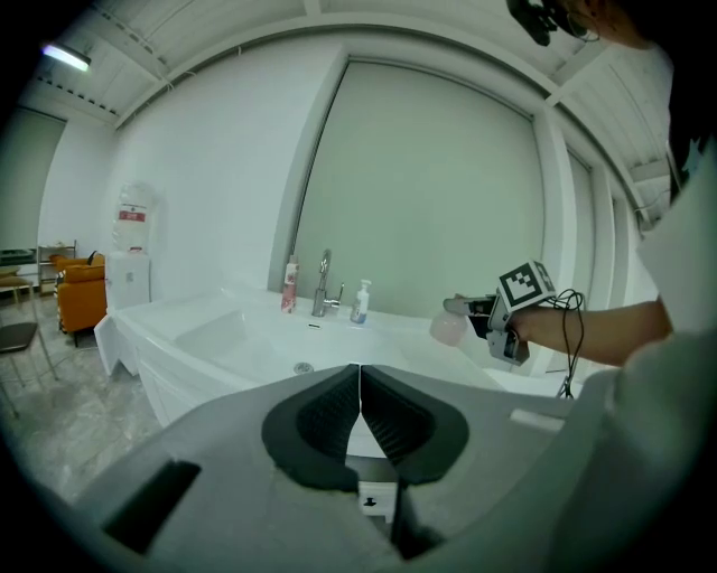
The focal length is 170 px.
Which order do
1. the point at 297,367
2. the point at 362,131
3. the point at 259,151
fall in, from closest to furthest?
the point at 297,367, the point at 259,151, the point at 362,131

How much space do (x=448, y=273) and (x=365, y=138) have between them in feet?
2.90

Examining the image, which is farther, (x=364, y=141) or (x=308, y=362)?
(x=364, y=141)

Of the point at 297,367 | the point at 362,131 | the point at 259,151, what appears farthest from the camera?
the point at 362,131

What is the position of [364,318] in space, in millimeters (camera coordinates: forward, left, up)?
(640, -21, -130)

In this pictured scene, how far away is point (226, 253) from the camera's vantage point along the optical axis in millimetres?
682

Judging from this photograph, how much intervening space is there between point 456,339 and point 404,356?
222 mm

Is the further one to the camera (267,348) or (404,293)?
(404,293)

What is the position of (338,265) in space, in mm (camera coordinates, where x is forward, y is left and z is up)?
(838, 101, 95)

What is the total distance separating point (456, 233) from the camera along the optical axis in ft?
2.68

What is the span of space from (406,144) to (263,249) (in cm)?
93.6

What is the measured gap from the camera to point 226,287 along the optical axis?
692mm

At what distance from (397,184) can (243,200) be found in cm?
76.5

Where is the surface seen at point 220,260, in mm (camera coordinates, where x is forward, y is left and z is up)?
(686, 677, 120)

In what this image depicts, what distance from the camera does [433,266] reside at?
0.83 metres

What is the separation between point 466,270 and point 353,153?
0.89 metres

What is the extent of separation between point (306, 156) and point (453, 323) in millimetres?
975

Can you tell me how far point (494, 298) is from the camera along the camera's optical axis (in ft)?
0.78

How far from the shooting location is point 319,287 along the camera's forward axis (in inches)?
24.81

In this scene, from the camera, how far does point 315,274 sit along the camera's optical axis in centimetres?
84.3

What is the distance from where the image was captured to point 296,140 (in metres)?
0.62

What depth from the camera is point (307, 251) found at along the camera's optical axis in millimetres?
834

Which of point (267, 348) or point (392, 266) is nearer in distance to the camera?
point (267, 348)
